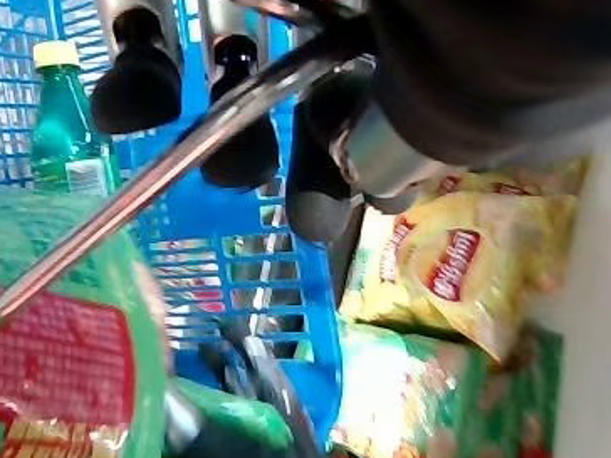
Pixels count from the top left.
In terms of depth, which comes first from the camera: the surface at (135, 7) or the surface at (227, 86)?
the surface at (135, 7)
distance camera the surface at (128, 213)
Report lengths in millimetres.
105 mm
Find the depth of the surface at (543, 99). Report lengths in millimetres.
72 mm
